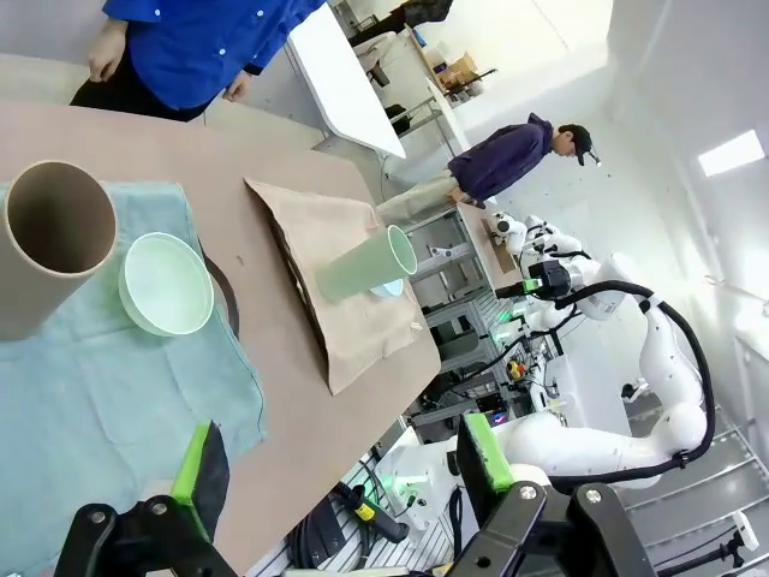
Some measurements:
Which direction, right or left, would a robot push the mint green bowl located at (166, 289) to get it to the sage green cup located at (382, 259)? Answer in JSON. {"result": "right"}
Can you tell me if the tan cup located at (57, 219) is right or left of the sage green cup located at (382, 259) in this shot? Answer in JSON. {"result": "left"}
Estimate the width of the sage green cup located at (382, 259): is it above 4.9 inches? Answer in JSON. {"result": false}
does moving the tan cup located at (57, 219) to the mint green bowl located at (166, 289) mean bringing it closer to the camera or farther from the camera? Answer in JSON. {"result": "farther"}
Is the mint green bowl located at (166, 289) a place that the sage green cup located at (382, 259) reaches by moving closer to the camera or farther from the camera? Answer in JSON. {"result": "closer"}
